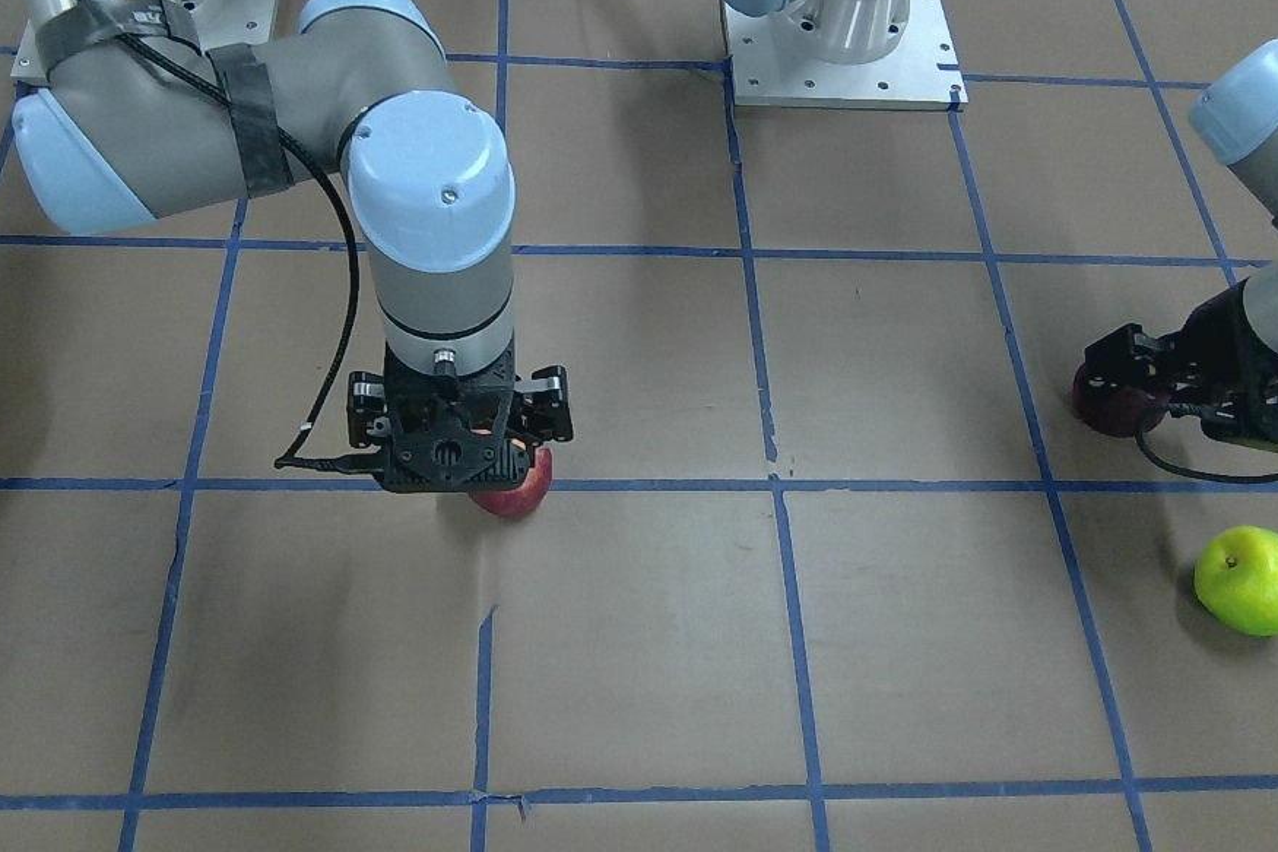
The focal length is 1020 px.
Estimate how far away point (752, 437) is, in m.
0.89
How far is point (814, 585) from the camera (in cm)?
82.5
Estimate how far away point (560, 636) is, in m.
0.79
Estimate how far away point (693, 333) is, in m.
0.94
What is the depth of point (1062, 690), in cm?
79.3
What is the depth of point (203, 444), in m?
0.86
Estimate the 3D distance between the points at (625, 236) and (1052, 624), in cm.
49.8
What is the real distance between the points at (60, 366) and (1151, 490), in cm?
95.3
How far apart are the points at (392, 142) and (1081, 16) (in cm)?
99.4
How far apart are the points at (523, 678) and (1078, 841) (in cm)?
41.9
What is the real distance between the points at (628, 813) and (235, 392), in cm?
47.2
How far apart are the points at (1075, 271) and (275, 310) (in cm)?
76.4
